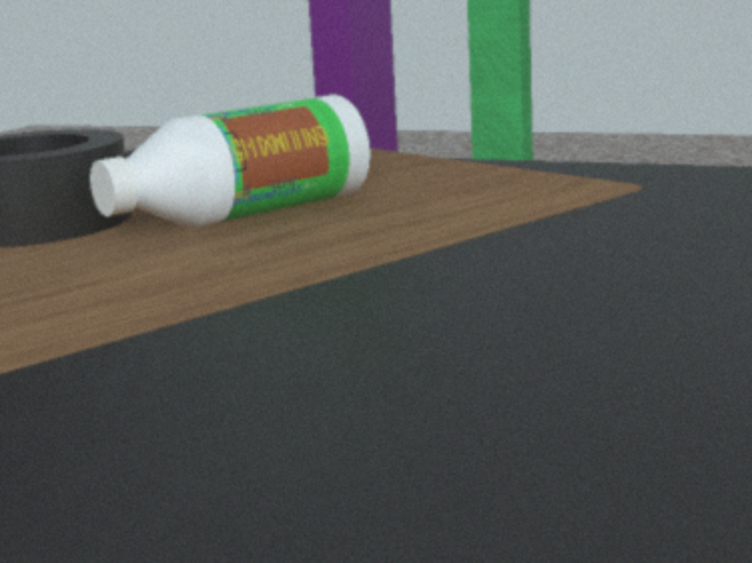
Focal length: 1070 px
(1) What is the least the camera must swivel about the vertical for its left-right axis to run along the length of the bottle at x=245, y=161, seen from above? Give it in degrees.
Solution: 39°
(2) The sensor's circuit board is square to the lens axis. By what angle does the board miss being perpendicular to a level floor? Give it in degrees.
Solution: 17°
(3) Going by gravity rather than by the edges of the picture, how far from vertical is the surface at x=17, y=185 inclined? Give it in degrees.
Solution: 0°
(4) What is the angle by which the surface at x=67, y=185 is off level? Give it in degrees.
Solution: 90°
